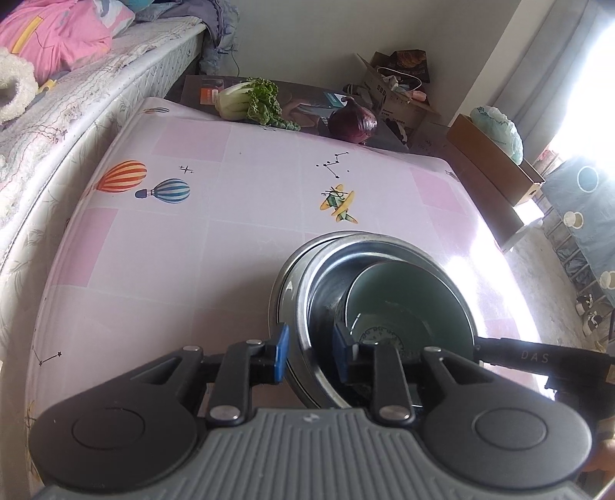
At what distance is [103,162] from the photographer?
1.005 ft

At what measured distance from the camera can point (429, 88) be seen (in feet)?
4.484

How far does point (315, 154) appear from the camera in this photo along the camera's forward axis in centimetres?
41.2

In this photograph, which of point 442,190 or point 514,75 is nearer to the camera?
point 442,190

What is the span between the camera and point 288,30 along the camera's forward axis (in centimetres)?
126.7

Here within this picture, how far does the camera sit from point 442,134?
0.958 m

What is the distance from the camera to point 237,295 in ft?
0.802

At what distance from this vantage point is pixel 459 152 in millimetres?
918

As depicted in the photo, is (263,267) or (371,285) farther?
(263,267)

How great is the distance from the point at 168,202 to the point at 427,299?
273 mm

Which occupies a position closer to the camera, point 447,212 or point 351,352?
point 351,352

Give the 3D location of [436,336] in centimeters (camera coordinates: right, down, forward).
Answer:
(9.9, 5.8, 20.4)

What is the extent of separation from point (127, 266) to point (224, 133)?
0.257 m

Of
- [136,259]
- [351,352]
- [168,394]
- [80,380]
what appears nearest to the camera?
[168,394]

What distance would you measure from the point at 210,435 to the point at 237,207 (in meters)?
0.278

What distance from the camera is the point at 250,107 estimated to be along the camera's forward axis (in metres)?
0.450

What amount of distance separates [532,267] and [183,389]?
2015 mm

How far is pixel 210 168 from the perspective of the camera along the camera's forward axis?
13.02 inches

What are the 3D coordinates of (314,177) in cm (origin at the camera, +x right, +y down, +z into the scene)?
(0.6, -11.6, 37.8)

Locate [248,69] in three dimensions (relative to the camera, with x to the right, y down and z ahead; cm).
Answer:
(-37.7, -119.4, 144.9)

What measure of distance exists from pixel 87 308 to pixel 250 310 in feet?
0.488

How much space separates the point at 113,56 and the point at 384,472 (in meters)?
0.777

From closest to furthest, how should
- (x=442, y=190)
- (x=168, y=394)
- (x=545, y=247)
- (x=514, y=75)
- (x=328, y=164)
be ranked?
(x=168, y=394), (x=328, y=164), (x=442, y=190), (x=514, y=75), (x=545, y=247)
